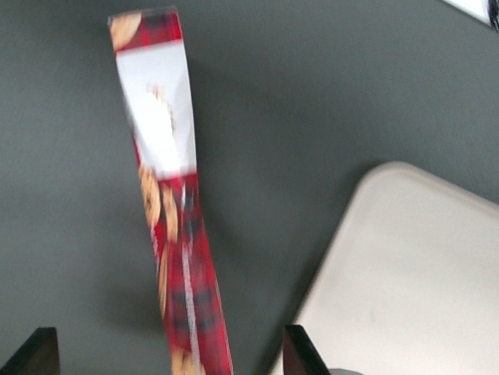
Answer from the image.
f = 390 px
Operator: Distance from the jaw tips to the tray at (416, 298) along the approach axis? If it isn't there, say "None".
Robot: Approx. 6.6 inches.
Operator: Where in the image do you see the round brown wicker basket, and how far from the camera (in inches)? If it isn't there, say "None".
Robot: None
